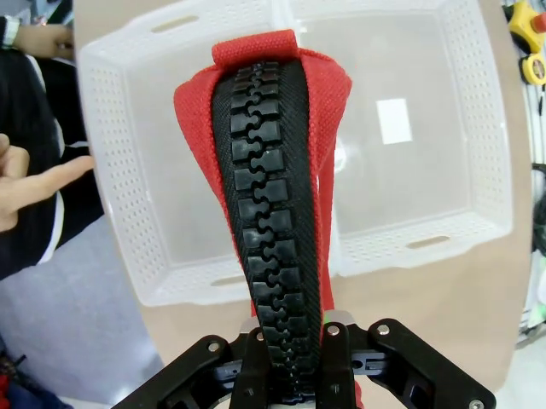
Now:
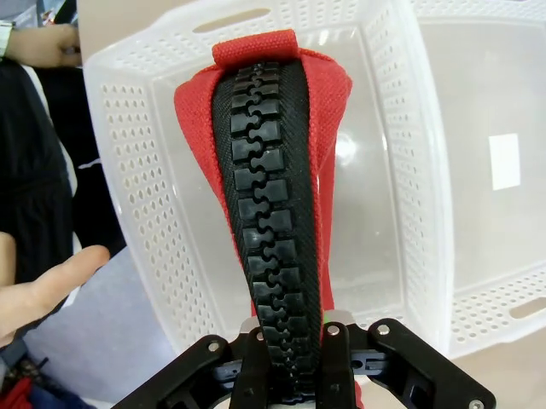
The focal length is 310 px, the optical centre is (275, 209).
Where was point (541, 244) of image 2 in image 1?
[444, 195]
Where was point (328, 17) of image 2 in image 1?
[243, 21]
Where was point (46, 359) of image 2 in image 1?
[23, 356]
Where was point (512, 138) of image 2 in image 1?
[400, 102]
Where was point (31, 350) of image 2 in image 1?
[9, 347]
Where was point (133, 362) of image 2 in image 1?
[108, 357]
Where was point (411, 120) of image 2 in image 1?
hidden
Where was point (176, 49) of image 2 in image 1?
[140, 46]
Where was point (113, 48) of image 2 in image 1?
[100, 43]
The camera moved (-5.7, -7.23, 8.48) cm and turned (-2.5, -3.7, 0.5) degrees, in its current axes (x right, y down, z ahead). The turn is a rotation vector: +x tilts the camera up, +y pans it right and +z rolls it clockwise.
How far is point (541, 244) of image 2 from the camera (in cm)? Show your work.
Same point in image 1: (444, 195)
Lens distortion: too large to triangulate
Depth by eye ~ 24.7 cm
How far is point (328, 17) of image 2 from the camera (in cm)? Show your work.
Same point in image 1: (243, 21)
Lens distortion: too large to triangulate
Depth by eye ~ 19.7 cm
